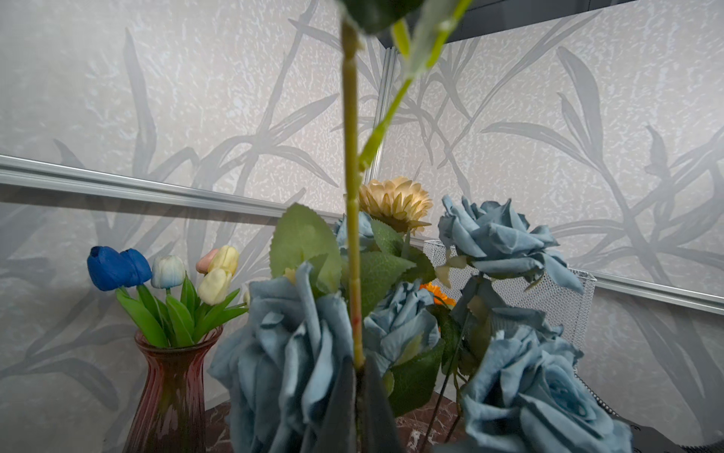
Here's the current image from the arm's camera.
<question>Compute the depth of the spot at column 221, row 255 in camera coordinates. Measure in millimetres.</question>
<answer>Approximately 335 mm.</answer>
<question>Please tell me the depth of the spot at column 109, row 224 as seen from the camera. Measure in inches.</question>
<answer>About 14.8 in.</answer>
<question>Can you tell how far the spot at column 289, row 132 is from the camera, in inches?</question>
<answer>Depth: 23.9 in.</answer>
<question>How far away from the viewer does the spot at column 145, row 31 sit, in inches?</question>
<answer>Roughly 14.8 in from the viewpoint.</answer>
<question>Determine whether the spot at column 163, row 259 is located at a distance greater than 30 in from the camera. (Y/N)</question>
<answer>N</answer>
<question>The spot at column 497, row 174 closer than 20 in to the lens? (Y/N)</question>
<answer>N</answer>
